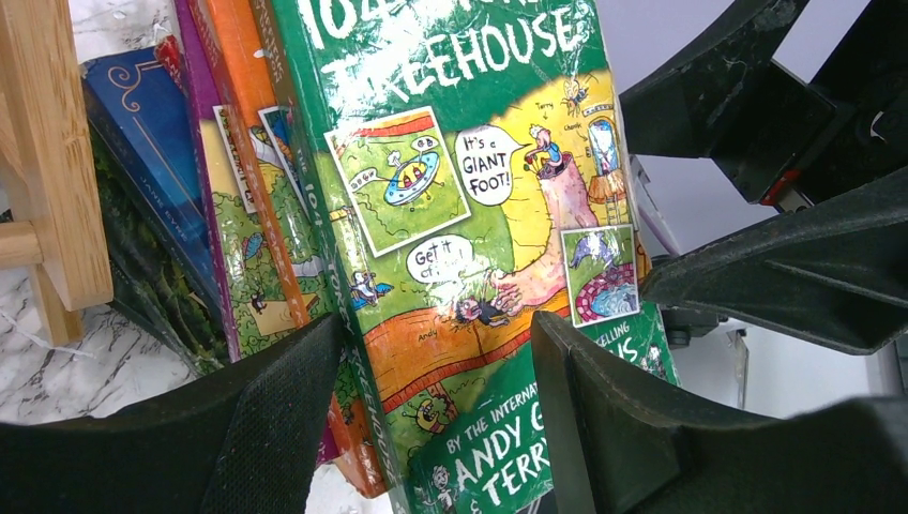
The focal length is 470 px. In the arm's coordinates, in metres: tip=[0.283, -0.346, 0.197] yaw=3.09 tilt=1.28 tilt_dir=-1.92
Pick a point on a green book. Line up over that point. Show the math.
Green book: at (449, 96)
Where the gripper would land: (435, 320)
Gap right in the image ~ -0.007 m (measured in the arm's xy plane; from this camera angle, the point appears right of the landing spot)
Gap up in the image ~ 0.073 m
Image right, in the arm's axes = (cos(yaw), sin(yaw)) = (cos(3.09), sin(3.09)) = (-0.999, 0.052)
Image up, in the arm's axes = (-sin(yaw), cos(yaw)) = (-0.052, -0.999)
Move = gap right * image right + gap up * image up = -0.007 * (-0.999, 0.052) + 0.073 * (-0.052, -0.999) = (0.003, -0.073) m
New position = tip + move = (0.283, -0.346) + (0.003, -0.073) = (0.286, -0.419) m
Distance to move = sqrt(0.003**2 + (-0.073)**2) = 0.073 m
Lined up before the move (within 0.02 m)? 0.073 >= 0.02, so no
